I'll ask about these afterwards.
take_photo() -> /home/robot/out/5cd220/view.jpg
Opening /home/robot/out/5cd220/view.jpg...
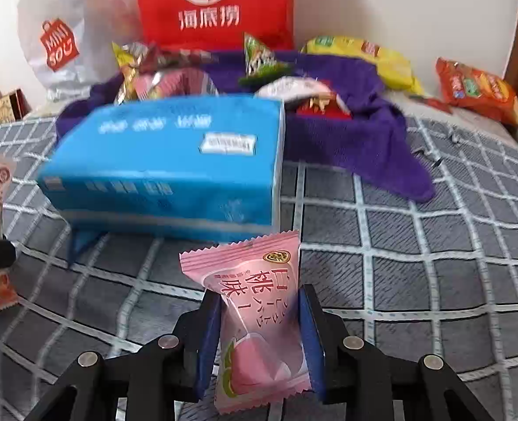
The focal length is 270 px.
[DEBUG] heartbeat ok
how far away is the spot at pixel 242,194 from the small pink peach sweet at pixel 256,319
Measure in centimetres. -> Roughly 5.5 cm
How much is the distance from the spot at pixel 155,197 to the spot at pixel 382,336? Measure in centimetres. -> Roughly 13.5 cm
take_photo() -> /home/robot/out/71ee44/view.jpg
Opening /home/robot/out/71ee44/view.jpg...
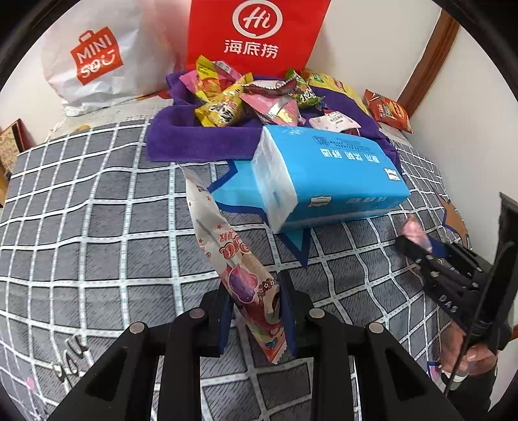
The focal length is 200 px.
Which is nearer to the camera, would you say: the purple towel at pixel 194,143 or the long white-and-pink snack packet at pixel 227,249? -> The long white-and-pink snack packet
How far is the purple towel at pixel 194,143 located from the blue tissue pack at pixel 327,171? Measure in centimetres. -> Roughly 12.6 cm
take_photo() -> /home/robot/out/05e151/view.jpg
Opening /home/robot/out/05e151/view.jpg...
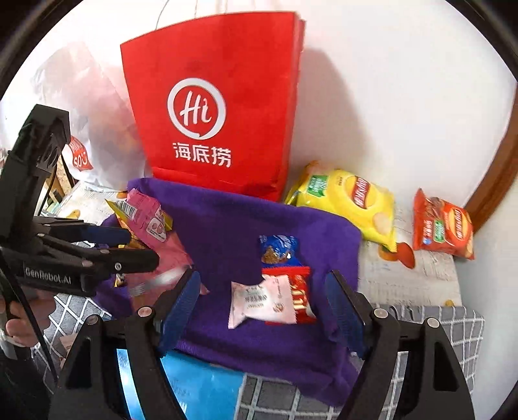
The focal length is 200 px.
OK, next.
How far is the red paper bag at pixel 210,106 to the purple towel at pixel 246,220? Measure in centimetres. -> Roughly 16.0 cm
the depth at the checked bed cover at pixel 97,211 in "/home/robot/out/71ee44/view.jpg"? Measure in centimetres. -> Roughly 14.2 cm
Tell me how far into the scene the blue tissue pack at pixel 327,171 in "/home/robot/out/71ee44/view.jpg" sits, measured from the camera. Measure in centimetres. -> Roughly 14.3 cm
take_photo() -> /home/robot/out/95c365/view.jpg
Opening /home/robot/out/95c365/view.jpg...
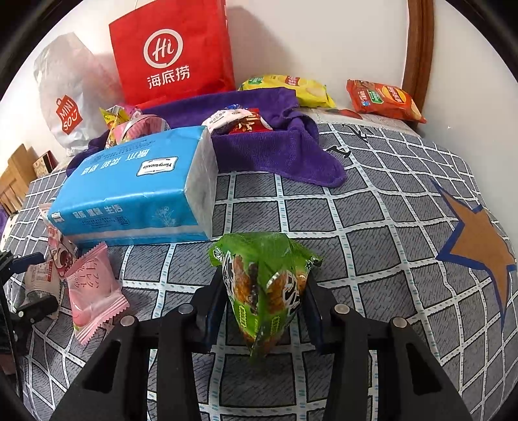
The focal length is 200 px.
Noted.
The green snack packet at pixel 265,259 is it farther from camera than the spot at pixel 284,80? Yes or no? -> No
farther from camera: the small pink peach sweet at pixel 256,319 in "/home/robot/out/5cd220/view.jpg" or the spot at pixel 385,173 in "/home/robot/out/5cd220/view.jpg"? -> The spot at pixel 385,173 in "/home/robot/out/5cd220/view.jpg"
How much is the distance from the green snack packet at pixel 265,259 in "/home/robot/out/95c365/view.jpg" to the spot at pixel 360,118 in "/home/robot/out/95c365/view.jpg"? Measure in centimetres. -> Roughly 35.8 cm
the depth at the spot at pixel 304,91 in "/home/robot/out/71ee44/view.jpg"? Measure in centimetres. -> Roughly 26.5 cm
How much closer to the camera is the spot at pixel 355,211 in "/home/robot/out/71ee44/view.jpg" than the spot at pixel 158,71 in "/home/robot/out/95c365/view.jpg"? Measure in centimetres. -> 8.9 cm
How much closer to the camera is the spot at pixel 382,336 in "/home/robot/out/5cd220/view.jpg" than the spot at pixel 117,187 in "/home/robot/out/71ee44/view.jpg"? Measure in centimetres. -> 4.2 cm
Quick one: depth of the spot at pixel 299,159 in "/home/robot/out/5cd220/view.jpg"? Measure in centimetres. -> Roughly 20.8 cm
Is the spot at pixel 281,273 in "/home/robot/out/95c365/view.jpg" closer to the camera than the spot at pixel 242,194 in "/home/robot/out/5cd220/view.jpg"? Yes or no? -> Yes
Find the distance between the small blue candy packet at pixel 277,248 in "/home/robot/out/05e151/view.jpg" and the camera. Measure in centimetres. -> Roughly 24.1 cm
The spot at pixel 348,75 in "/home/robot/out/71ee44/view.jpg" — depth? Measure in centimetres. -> Roughly 39.8 cm
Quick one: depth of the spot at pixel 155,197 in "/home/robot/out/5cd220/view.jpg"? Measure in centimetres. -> Roughly 13.1 cm
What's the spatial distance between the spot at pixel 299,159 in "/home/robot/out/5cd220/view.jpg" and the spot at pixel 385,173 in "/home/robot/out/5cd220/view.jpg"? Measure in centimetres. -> Roughly 6.8 cm
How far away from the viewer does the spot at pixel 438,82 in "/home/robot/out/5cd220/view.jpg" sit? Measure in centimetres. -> Roughly 38.4 cm
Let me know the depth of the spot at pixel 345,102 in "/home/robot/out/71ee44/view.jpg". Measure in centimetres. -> Roughly 32.4 cm
